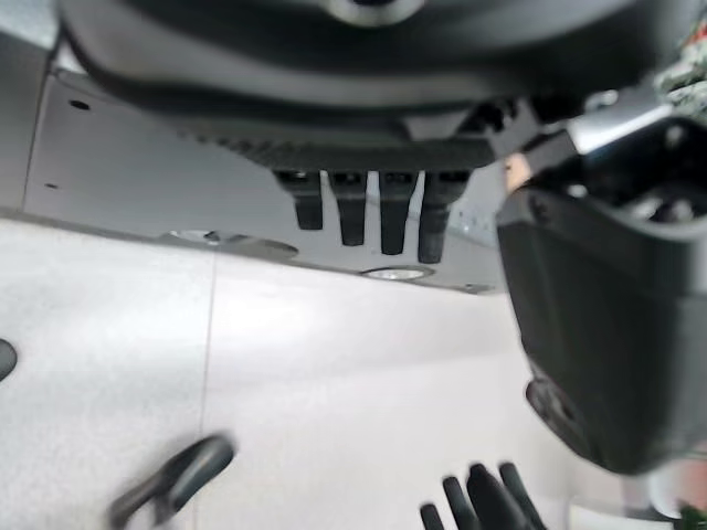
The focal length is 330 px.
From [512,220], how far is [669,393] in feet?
0.153

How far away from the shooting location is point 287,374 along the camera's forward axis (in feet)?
2.396

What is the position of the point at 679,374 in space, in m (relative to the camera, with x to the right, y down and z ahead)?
(0.060, 0.020, 0.065)

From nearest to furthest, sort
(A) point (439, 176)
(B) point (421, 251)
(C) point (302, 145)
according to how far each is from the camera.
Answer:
(C) point (302, 145), (A) point (439, 176), (B) point (421, 251)

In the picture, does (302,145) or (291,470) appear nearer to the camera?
(302,145)

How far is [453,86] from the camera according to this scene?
0.050m

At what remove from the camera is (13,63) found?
0.200 meters

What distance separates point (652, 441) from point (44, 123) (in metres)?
0.395

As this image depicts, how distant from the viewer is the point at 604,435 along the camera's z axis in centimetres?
8.2

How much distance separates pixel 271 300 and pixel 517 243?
2.275ft

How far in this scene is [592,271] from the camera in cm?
6.7

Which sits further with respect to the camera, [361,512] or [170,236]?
[361,512]

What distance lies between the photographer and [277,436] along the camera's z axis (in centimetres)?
69.4

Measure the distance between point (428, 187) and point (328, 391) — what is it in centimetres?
77.6

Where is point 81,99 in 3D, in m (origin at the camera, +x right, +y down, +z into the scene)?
(-0.204, -0.123, 0.238)

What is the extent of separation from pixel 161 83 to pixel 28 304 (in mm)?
595

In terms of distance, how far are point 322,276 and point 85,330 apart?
1.503 feet

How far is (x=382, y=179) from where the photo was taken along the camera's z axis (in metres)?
0.097

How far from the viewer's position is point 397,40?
1.83 inches

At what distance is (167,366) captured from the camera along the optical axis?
1.853ft

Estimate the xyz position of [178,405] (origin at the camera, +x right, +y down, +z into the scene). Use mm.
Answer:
(-323, 223, 569)

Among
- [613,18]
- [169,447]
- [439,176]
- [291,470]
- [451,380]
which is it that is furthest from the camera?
[451,380]

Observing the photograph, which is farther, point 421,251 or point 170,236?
point 170,236
